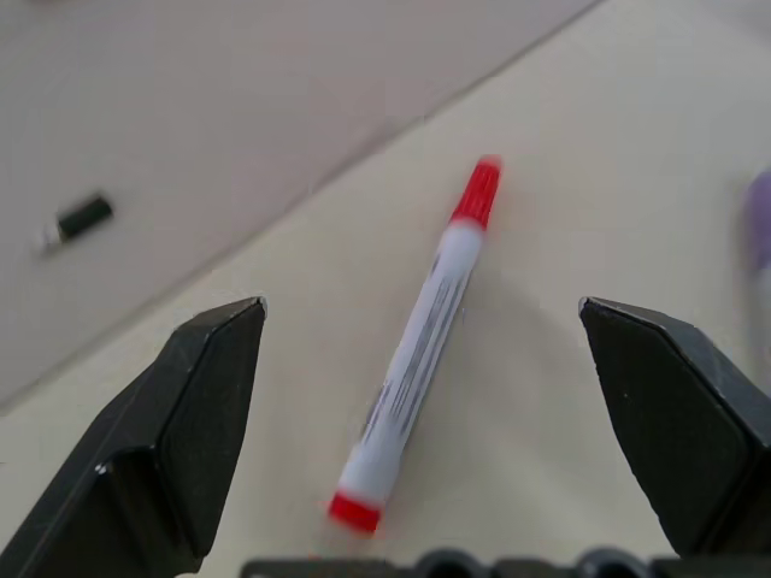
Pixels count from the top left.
Q: Estimate the red marker's real width, not how big it looks in the image. In millimetres, please. Leave out the unit.
A: 13
